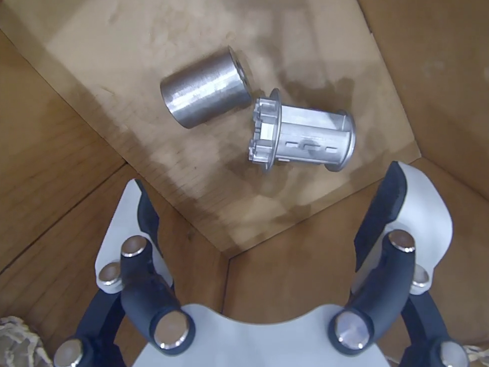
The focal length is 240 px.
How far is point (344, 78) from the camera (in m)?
0.185
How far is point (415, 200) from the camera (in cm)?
8.3
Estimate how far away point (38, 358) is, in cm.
9.6
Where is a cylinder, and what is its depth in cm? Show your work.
Location: (212, 86)
Edge pixels: (194, 63), (216, 116)
Size in pixels = sqrt((216 - 194)**2 + (116 - 63)**2) = 57 px
True size ~ 3.7 cm
Distance = focal length * true size / size in pixels = 240 * 3.7 / 57 = 15.6 cm
